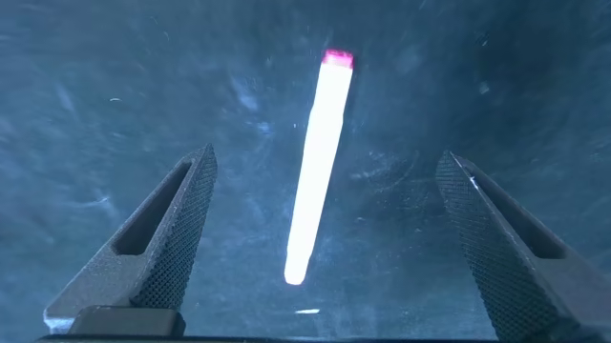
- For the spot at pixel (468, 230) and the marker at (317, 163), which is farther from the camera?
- the marker at (317, 163)
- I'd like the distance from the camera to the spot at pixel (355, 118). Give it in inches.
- 6.3 inches
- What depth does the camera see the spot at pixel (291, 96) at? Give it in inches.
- 6.1 inches
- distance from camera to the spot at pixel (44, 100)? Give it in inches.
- 6.4 inches
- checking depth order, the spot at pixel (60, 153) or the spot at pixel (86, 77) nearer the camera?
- the spot at pixel (86, 77)
